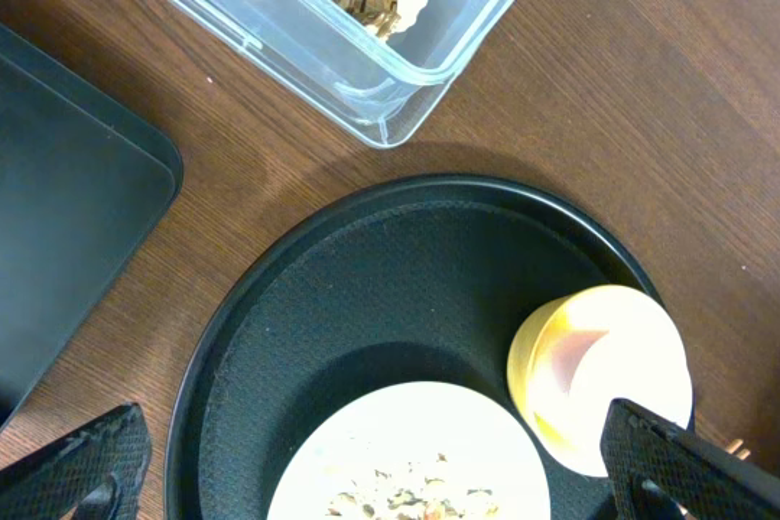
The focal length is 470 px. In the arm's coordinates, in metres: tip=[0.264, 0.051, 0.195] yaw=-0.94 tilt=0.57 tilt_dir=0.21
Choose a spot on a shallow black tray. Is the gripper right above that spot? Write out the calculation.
Shallow black tray: pixel (49, 174)
Spot straight below the gripper: (293, 333)
Error right in the image ≈ -0.137 m
Error up in the image ≈ 0.090 m
Image right, in the arm's axes = (cos(yaw), sin(yaw)) = (cos(-0.94), sin(-0.94)) = (0.590, -0.808)
Image up, in the arm's axes = (-sin(yaw), cos(yaw)) = (0.808, 0.590)
Move = error right × image right + error up × image up = -0.137 × (0.590, -0.808) + 0.090 × (0.808, 0.590) = (-0.008, 0.164) m
Target = tip + move = (0.264, 0.051) + (-0.008, 0.164) = (0.256, 0.215) m
Distance to move = √((-0.008)² + 0.164²) = 0.164 m
Lined up (within 0.02 m)? 0.164 ≥ 0.02, so no
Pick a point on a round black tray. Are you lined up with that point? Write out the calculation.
Round black tray: pixel (389, 295)
Spot straight below the gripper: (293, 333)
Error right in the image ≈ 0.062 m
Error up in the image ≈ 0.024 m
Image right, in the arm's axes = (cos(yaw), sin(yaw)) = (cos(-0.94), sin(-0.94)) = (0.590, -0.808)
Image up, in the arm's axes = (-sin(yaw), cos(yaw)) = (0.808, 0.590)
Move = error right × image right + error up × image up = 0.062 × (0.590, -0.808) + 0.024 × (0.808, 0.590) = (0.056, -0.036) m
Target = tip + move = (0.264, 0.051) + (0.056, -0.036) = (0.320, 0.015) m
Distance to move = √(0.056² + (-0.036)²) = 0.067 m
Lined up (within 0.02 m)? 0.067 ≥ 0.02, so no
